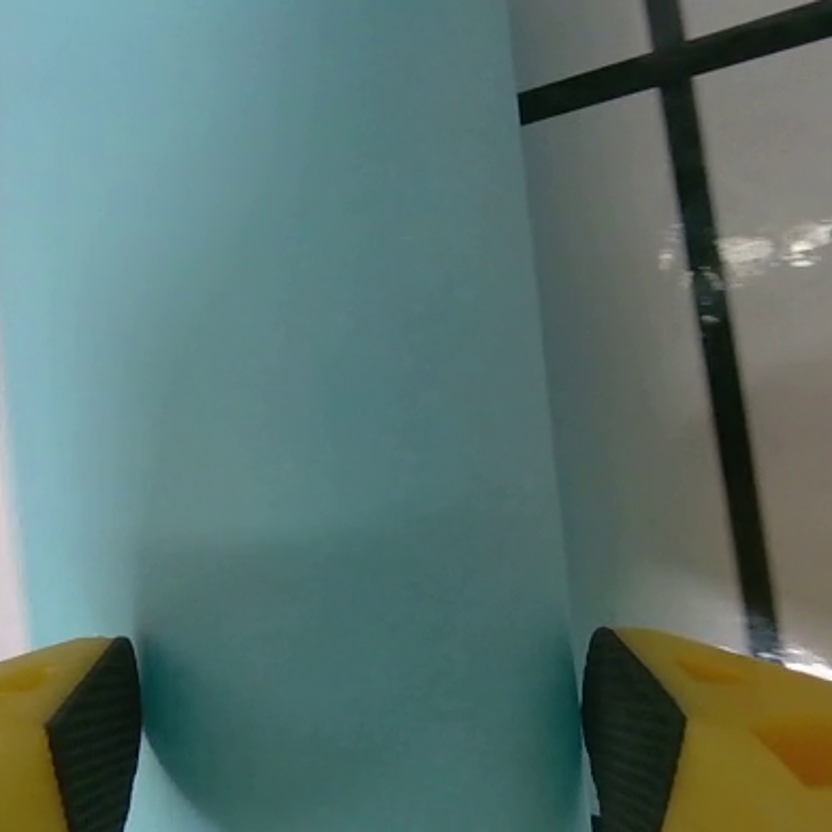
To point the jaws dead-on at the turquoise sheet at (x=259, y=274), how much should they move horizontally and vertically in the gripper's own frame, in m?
0.012 metres left, then 0.038 metres up
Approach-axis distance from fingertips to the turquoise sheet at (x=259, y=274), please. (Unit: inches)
0.9 inches
